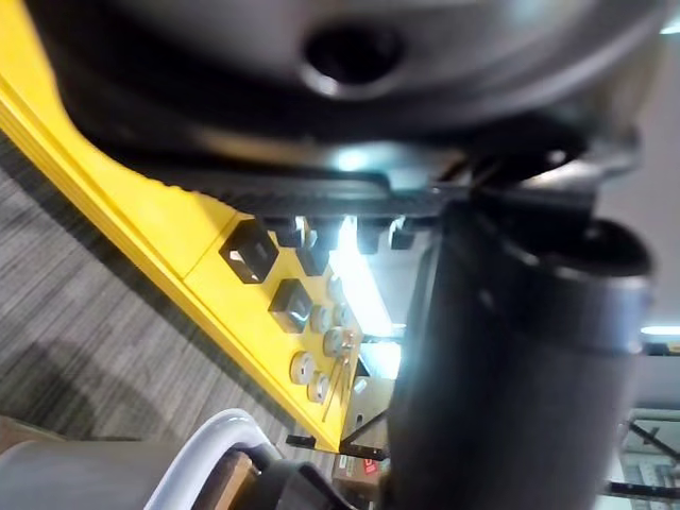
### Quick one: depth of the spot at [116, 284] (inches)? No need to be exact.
32

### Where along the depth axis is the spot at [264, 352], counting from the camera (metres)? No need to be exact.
0.88

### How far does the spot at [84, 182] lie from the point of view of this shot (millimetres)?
465

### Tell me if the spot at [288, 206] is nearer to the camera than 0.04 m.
no

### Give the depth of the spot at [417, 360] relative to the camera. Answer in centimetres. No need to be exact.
7

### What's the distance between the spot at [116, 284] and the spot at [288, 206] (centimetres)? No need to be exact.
95

